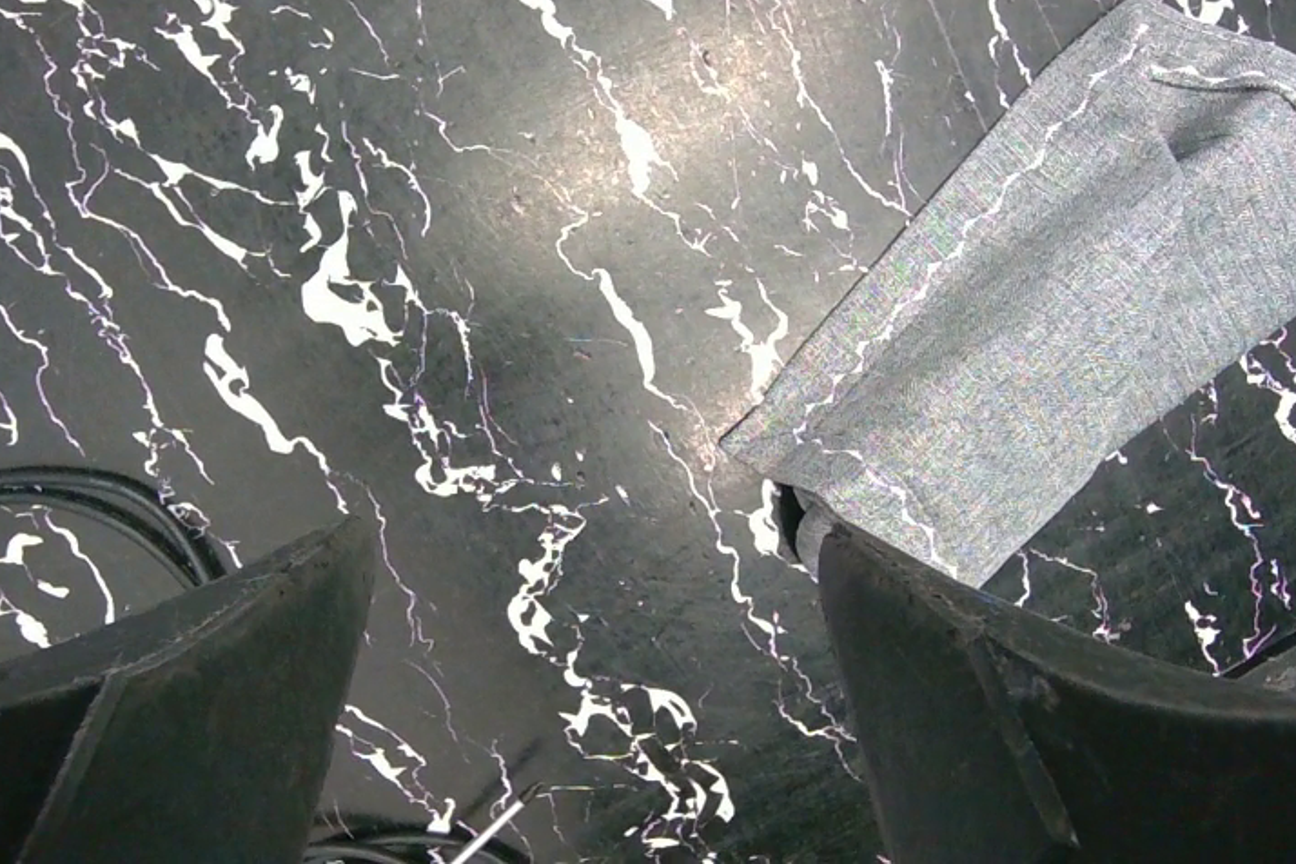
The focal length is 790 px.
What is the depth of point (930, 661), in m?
0.098
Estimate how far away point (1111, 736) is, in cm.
6.3
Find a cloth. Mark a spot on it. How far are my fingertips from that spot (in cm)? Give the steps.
Where the fingertips would meet: at (592, 529), depth: about 14.9 cm
Cloth: at (1155, 211), depth: about 28.6 cm
Ahead = object depth - fingertip depth = 28.6 - 14.9 = 13.7 cm
Right of the fingertips: about 20.5 cm
Down from the fingertips: about -10.0 cm
Total distance = sqrt(ahead^2 + right^2 + down^2) = sqrt(13.7^2 + 20.5^2 + (-10.0)^2) = 26.6 cm
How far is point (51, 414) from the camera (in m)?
0.296
